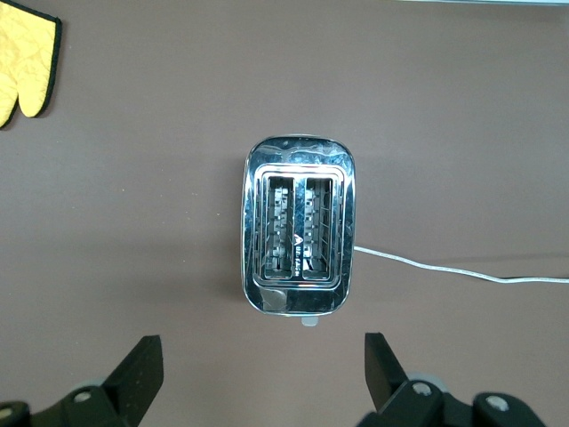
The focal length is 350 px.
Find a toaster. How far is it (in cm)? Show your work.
Pixel: (301, 225)
Edges: (293, 315), (302, 135)
Apparent size = √((302 − 293)² + (315 − 135)²) = 180 px
Physical size ≈ 24.5 cm
Depth = focal length × physical size / apparent size = 350 × 24.5 / 180 = 47.6 cm
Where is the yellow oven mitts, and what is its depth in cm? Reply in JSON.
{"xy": [22, 67], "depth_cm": 59.9}
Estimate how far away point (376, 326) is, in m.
0.655
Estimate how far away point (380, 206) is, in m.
0.642
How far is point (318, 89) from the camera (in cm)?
62.8
